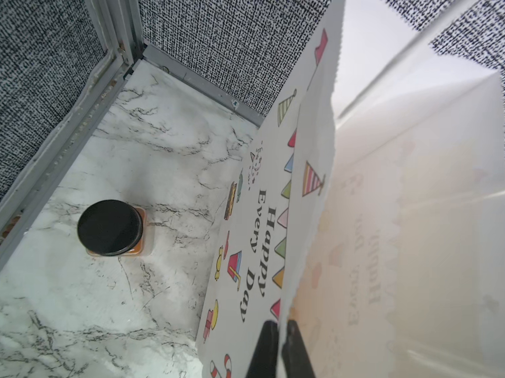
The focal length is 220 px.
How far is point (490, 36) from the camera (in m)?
0.230
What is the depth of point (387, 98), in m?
0.113
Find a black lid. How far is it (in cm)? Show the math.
Location: (111, 224)
Edge pixels: (110, 200), (110, 255)
Apparent size = 255 - 200 = 55 px
Real size ≈ 4.2 cm
Depth = focal length · real size / apparent size = 220 · 4.2 / 55 = 16.8 cm
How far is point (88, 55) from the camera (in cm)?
31.9
